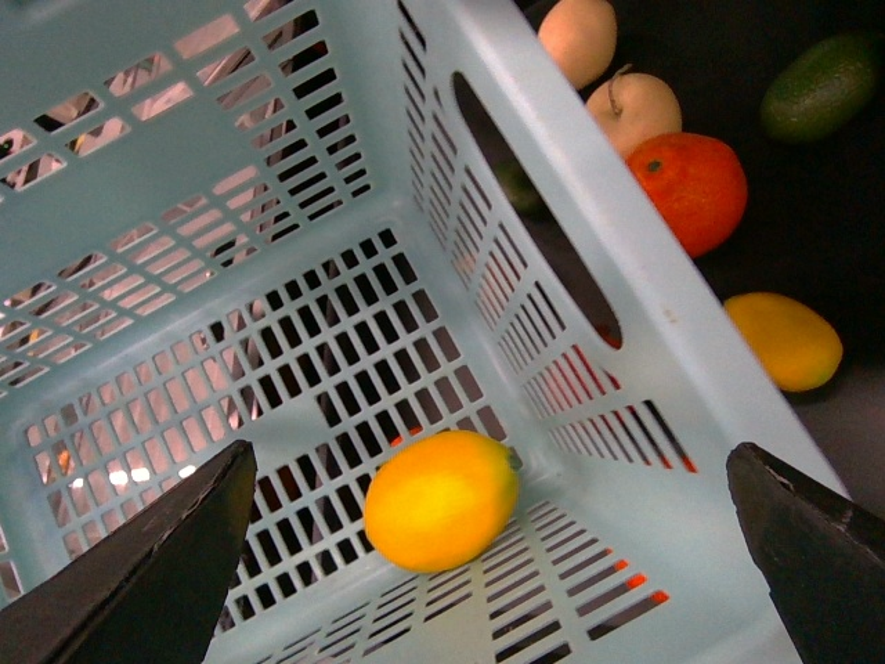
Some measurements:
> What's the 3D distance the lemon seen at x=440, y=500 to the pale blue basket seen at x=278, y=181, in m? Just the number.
0.186
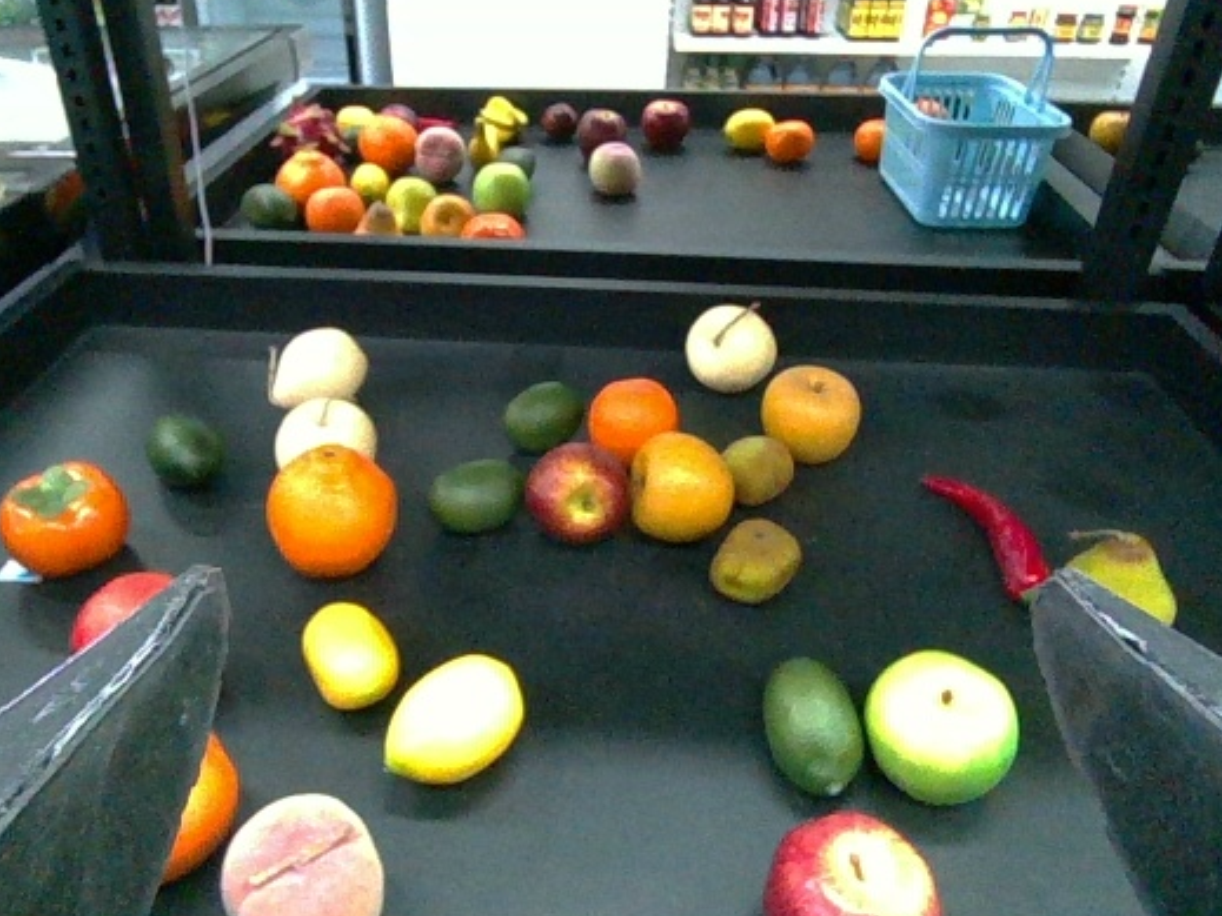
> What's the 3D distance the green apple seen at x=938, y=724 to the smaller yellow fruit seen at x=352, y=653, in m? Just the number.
0.362
